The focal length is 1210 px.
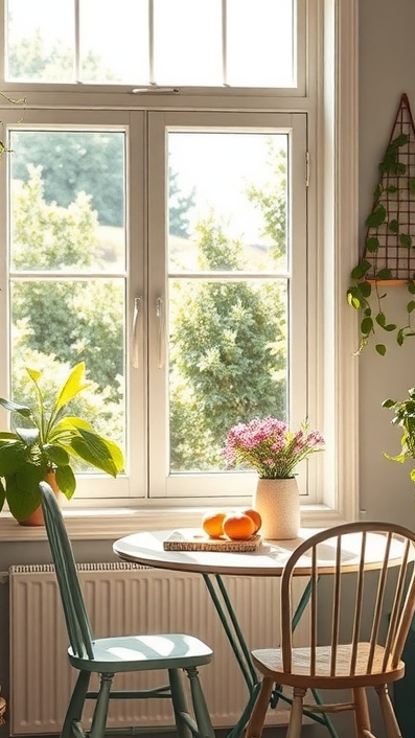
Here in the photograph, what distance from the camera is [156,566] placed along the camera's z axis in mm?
3191

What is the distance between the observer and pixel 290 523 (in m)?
3.54

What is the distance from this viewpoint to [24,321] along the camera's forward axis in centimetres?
410

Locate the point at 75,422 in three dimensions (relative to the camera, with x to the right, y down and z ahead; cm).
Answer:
(-43, 18, 394)

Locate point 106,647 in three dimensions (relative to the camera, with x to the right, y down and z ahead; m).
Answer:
(-0.28, 0.78, 3.34)

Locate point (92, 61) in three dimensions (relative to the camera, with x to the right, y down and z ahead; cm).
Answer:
(-38, -103, 410)

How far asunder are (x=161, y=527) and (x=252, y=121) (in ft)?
4.63

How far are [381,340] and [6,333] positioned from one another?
49.2 inches

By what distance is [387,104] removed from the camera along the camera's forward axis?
4021 mm

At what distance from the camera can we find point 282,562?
316 centimetres

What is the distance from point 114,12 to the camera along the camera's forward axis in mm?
4121

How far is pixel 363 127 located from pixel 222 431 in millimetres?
1122

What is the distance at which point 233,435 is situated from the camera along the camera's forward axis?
353cm

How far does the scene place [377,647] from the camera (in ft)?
11.2

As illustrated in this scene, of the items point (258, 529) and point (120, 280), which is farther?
point (120, 280)

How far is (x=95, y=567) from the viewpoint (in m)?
3.87

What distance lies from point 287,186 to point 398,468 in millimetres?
1047

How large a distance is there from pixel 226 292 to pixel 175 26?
910 millimetres

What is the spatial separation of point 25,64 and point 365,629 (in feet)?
7.24
